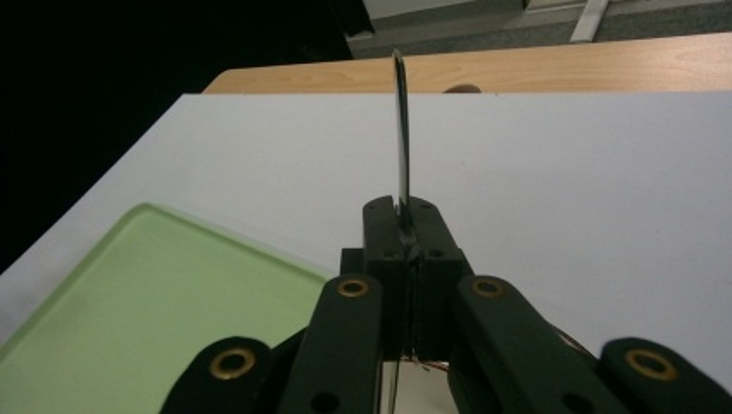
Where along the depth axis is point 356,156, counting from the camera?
385 millimetres
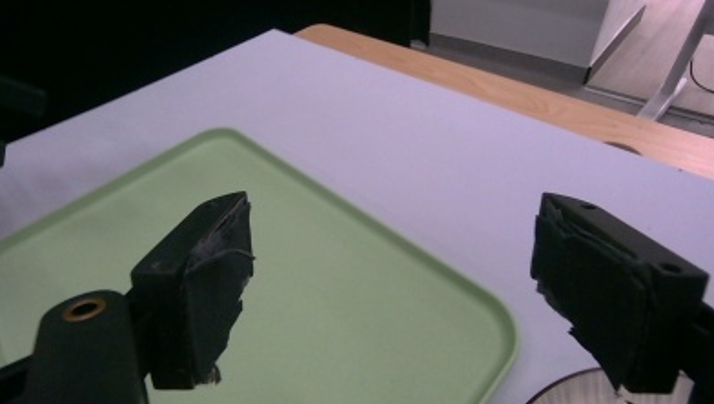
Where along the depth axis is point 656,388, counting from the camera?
68 millimetres
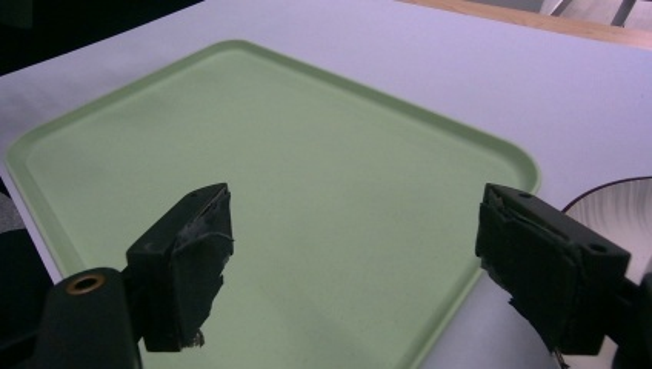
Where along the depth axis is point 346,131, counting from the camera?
284 millimetres
